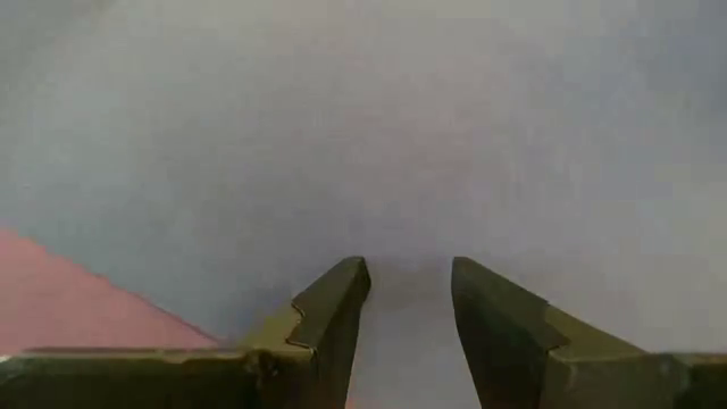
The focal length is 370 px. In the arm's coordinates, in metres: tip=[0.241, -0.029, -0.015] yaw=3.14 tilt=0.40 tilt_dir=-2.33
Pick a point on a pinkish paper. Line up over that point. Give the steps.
Pinkish paper: pixel (80, 290)
Where the gripper would land: (400, 272)
Offset right in the image ≈ -0.080 m
Offset up in the image ≈ 0.002 m
Image right, in the arm's axes = (cos(yaw), sin(yaw)) = (cos(3.14), sin(3.14)) = (-1.000, 0.002)
Image up, in the arm's axes = (-sin(yaw), cos(yaw)) = (-0.002, -1.000)
Move = offset right * image right + offset up * image up = -0.080 * (-1.000, 0.002) + 0.002 * (-0.002, -1.000) = (0.080, -0.002) m
New position = tip + move = (0.241, -0.029) + (0.080, -0.002) = (0.321, -0.031) m
Length of the move = sqrt(0.080^2 + (-0.002)^2) = 0.080 m
Lined up before moving (within 0.02 m)? 0.080 >= 0.02, so no
